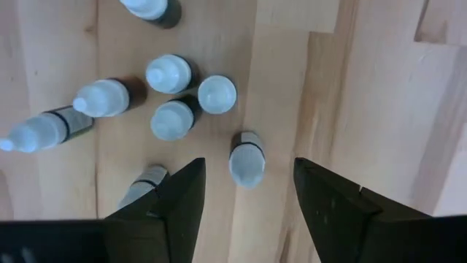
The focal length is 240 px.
Relative to the gripper, is the cap at (216, 91) on the left?
A) Yes
B) No
A) Yes
In the photo, does the small bottle at (59, 124) appear to the left of the hand?
A) No
B) Yes
B) Yes
how much further forward from the gripper tips to the cap at (216, 91)
0.006 meters.
How far ahead of the fingertips, along the gripper's axis, is the small bottle at (59, 124)?
0.018 meters.
